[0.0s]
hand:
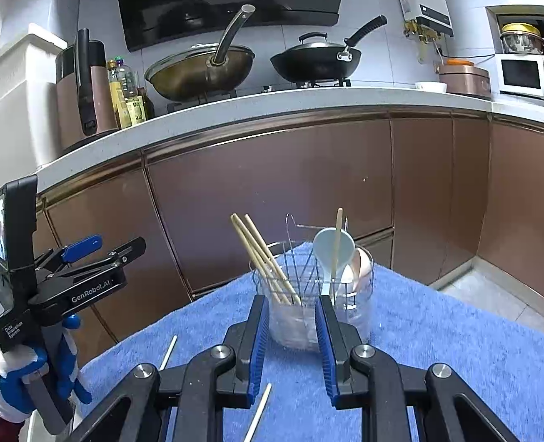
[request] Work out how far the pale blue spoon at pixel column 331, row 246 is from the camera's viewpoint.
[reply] 28.9 cm
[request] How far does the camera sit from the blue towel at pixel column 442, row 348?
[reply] 25.7 cm
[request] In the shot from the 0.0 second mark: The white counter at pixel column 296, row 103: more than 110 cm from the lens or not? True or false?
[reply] false
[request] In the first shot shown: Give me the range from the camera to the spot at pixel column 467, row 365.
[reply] 21.7 cm
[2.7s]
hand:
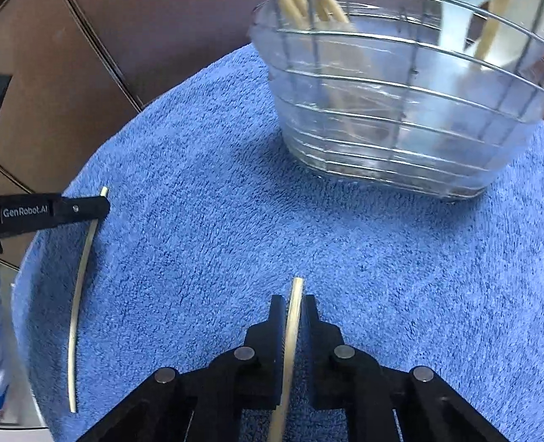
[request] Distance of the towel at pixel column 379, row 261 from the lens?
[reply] 12.2 cm
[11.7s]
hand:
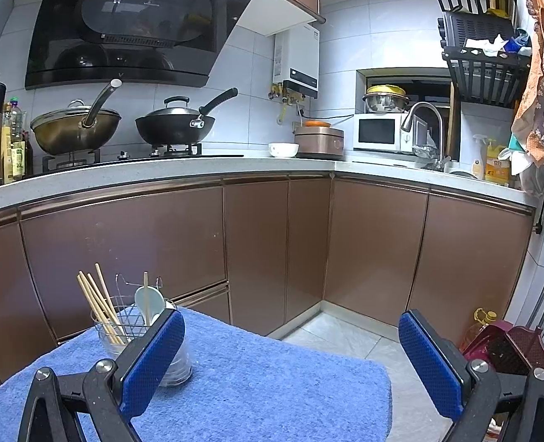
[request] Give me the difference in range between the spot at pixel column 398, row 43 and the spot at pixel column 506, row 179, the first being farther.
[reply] 35.9 cm
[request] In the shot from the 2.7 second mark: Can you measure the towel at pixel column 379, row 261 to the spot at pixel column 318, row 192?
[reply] 5.2 cm
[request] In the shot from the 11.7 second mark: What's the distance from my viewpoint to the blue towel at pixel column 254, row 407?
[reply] 30.5 cm
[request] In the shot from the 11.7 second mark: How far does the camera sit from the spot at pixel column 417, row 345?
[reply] 8.3 cm
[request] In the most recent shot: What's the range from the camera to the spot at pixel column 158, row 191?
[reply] 58.7 cm
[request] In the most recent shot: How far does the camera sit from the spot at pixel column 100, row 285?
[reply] 50.0 cm
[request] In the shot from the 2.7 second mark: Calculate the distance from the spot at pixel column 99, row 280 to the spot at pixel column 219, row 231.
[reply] 10.4 cm
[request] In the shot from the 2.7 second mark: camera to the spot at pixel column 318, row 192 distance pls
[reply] 14.6 cm
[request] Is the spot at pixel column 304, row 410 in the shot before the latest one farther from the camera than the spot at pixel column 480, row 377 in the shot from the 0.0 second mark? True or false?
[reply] false
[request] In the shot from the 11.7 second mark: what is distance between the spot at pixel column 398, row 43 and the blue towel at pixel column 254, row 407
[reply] 192.6 cm
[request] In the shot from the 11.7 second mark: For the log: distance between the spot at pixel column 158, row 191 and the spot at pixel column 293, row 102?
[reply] 135.5 cm
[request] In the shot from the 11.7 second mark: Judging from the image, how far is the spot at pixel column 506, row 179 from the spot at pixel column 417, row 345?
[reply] 140.0 cm
